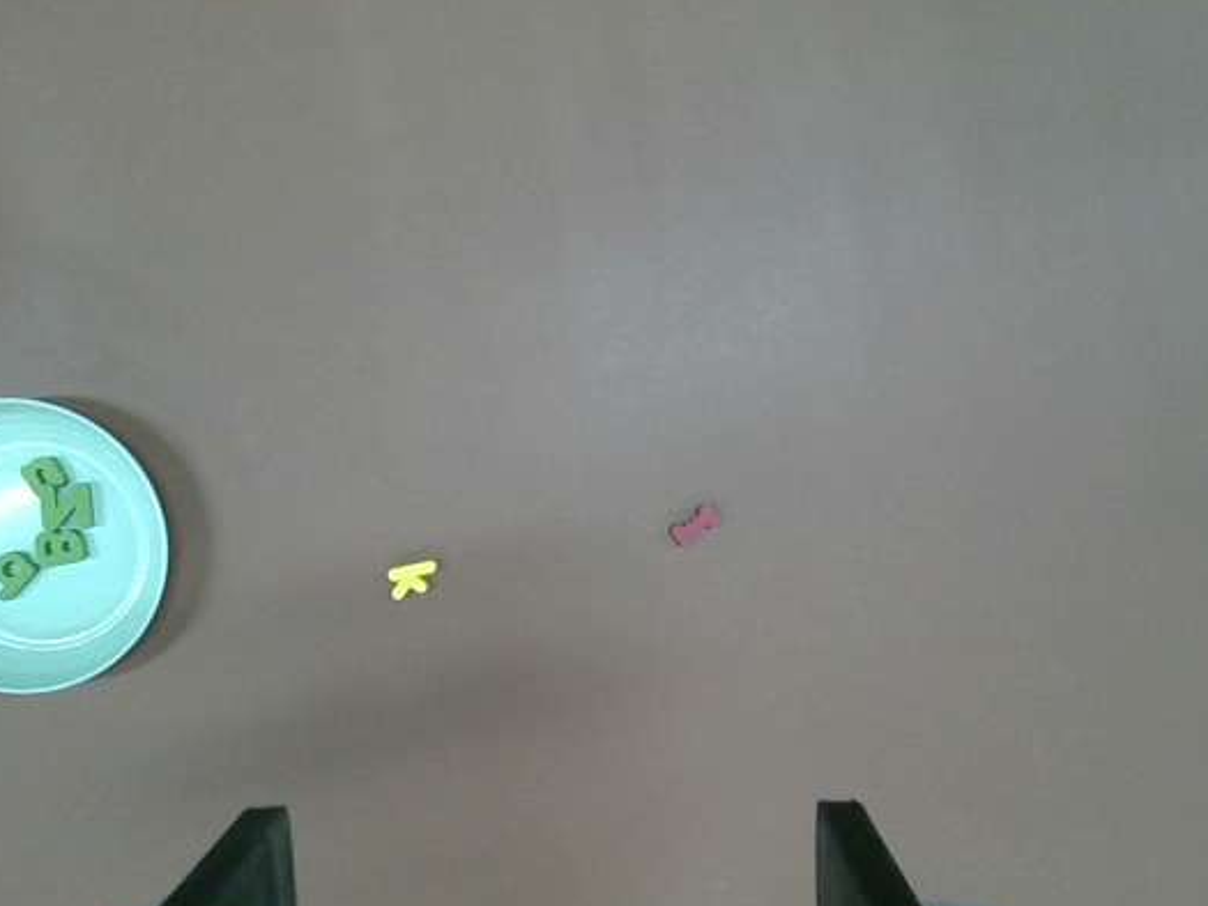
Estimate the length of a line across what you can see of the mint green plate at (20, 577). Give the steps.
Real size ≈ 19.7 cm
Endpoints: (20, 401), (20, 693)
Size in pixels = 693 − 401 = 292 px
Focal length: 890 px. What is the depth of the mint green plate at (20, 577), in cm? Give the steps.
Depth = focal length × real size / size in pixels = 890 × 19.7 / 292 = 60.0 cm
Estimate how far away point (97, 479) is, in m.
0.601
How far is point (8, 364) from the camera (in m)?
0.599
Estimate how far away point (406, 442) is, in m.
0.613
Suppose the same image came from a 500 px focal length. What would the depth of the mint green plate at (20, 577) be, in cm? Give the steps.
Depth = focal length × real size / size in pixels = 500 × 19.7 / 292 = 33.7 cm
